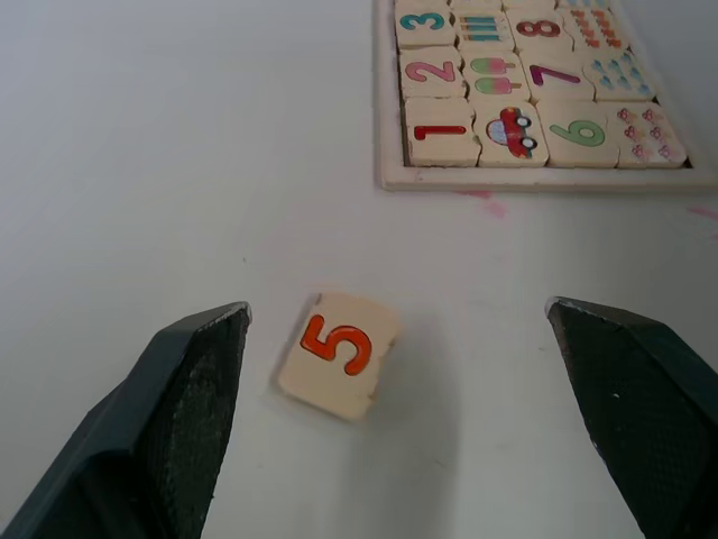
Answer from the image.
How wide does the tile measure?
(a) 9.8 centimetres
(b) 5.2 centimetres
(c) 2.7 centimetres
c
